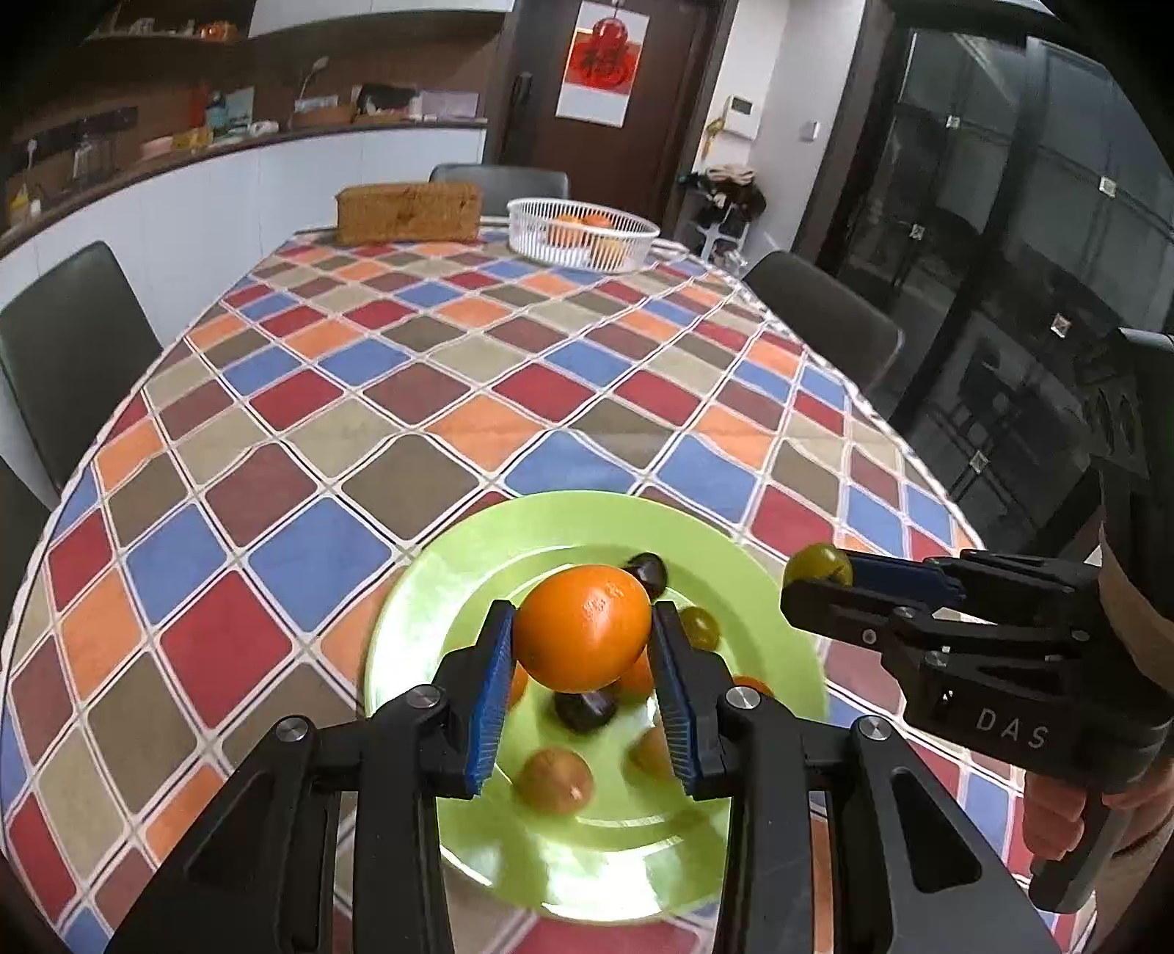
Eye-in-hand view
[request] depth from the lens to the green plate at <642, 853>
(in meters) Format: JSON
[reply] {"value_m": 0.138}
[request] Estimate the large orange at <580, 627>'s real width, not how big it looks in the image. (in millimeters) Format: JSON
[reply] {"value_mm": 35}
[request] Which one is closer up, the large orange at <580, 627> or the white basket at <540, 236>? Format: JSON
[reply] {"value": "large orange"}
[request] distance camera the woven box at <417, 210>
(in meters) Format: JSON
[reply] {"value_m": 0.606}
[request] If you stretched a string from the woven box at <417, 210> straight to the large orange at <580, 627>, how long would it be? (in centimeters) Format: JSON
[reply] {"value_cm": 76.6}
